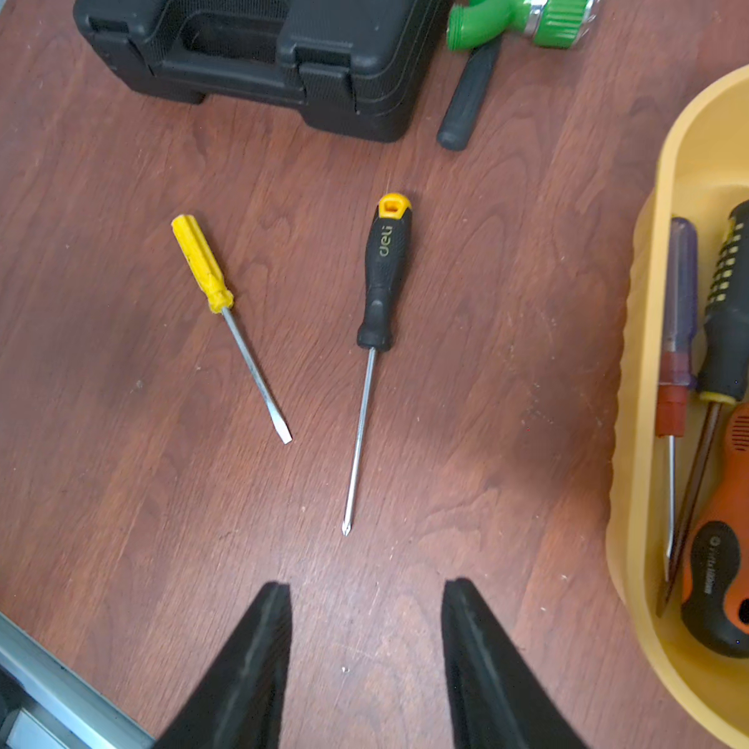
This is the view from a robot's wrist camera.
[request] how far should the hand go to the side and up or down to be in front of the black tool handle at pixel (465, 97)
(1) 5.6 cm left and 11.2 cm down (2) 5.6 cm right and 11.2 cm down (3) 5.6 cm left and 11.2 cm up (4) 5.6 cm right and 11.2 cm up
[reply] (4) 5.6 cm right and 11.2 cm up
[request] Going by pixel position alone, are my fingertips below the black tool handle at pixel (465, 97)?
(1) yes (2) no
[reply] (1) yes
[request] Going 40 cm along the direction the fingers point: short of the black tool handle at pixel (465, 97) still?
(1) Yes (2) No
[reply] (2) No
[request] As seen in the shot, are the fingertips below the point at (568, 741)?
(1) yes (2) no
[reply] (2) no
